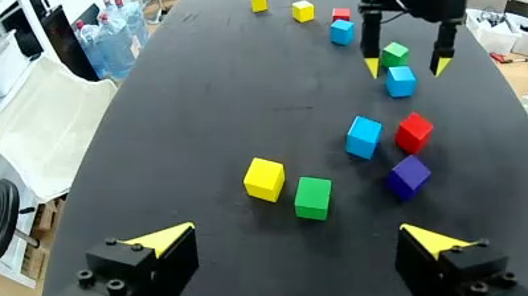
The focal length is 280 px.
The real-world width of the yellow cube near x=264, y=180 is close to 1.4 in.
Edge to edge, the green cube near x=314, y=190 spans 1.2 in.
